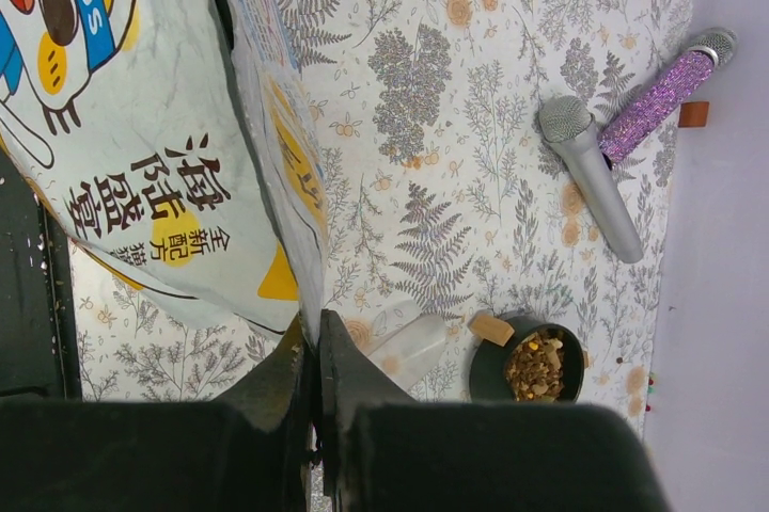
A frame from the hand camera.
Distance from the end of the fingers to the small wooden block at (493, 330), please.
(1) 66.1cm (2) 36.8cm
(2) 36.8cm

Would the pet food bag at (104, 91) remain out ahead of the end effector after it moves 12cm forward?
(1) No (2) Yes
(1) No

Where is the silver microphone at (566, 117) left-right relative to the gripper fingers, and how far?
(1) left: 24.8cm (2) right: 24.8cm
(2) right: 24.8cm

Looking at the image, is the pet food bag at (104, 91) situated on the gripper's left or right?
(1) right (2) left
(2) left

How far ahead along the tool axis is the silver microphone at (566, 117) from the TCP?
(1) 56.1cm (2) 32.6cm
(2) 32.6cm

